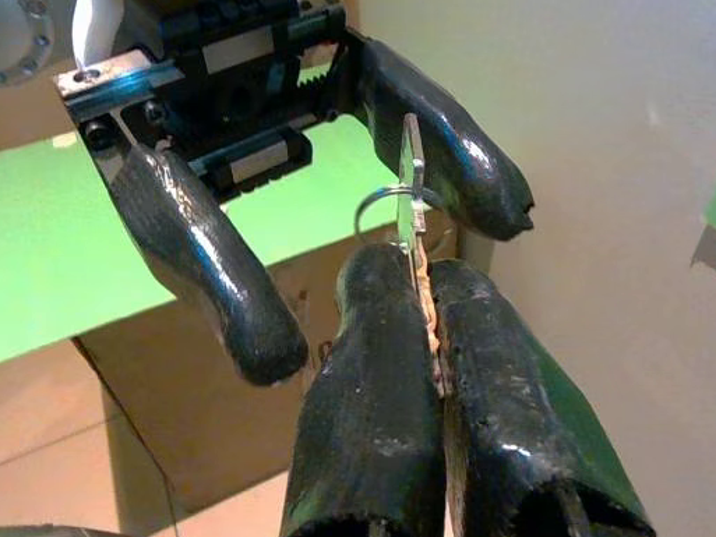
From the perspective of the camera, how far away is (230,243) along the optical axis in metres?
0.119

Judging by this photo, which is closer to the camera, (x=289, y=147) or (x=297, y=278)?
(x=289, y=147)

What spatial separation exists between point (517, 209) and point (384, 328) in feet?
0.233

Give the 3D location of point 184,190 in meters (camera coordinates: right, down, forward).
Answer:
(-0.038, -0.017, 0.124)

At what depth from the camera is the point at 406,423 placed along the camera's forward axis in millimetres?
60

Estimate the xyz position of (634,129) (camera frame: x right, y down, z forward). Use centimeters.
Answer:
(23.0, -11.6, 45.8)

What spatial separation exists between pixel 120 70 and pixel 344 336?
10.4cm

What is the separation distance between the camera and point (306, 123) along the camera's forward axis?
0.581ft

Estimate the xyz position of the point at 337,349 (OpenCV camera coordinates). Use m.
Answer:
(-0.003, 0.010, 0.072)

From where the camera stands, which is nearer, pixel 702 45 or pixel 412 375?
pixel 412 375

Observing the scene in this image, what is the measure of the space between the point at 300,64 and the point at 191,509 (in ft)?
3.043

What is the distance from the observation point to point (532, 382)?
63 millimetres

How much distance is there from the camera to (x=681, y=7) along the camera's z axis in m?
0.378

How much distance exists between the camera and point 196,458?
862mm

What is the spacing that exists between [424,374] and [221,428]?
2.745 feet

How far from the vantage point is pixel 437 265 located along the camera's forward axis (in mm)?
92

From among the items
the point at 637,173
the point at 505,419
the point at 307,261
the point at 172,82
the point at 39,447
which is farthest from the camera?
the point at 39,447

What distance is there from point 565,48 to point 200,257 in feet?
1.589

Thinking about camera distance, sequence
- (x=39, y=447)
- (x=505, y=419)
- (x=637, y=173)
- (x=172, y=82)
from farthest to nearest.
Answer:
(x=39, y=447) > (x=637, y=173) > (x=172, y=82) > (x=505, y=419)

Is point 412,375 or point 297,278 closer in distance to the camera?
point 412,375

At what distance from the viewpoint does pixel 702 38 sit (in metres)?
0.371

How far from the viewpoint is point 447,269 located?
89 mm

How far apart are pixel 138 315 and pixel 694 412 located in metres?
0.558
